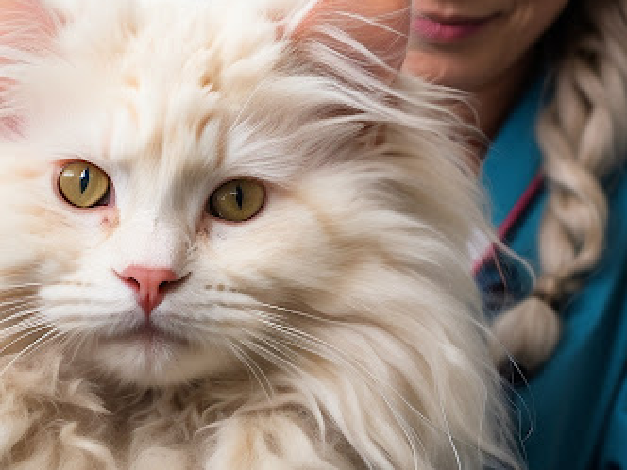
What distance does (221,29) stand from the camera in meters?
1.20

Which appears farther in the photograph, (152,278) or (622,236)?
(622,236)

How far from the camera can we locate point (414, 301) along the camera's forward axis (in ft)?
3.75

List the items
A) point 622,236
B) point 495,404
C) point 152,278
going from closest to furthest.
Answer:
point 152,278
point 495,404
point 622,236

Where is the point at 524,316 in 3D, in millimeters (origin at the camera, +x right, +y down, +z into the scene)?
(255, 99, 1403)

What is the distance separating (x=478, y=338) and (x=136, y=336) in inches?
14.5

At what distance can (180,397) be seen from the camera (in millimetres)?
1167

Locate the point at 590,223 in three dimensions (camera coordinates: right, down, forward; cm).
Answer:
(34, -1, 144)

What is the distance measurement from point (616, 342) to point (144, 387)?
638 mm

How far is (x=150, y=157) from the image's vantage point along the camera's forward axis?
1093 mm

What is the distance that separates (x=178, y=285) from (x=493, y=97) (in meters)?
0.84

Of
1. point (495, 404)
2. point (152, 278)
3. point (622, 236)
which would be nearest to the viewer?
point (152, 278)

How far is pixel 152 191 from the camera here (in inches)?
43.0

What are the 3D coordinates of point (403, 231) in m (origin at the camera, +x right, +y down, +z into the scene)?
(0.09, 0.00, 1.18)

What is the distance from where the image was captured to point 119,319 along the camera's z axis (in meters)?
1.04

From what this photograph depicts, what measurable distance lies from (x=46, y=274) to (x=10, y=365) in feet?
0.35

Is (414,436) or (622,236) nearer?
(414,436)

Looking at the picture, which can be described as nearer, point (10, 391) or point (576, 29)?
point (10, 391)

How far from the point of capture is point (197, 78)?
3.74ft

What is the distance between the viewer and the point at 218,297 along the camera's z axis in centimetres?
105

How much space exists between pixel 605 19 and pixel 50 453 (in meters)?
1.04

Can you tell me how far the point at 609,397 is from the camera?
4.77ft

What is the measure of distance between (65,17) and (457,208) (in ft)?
1.55
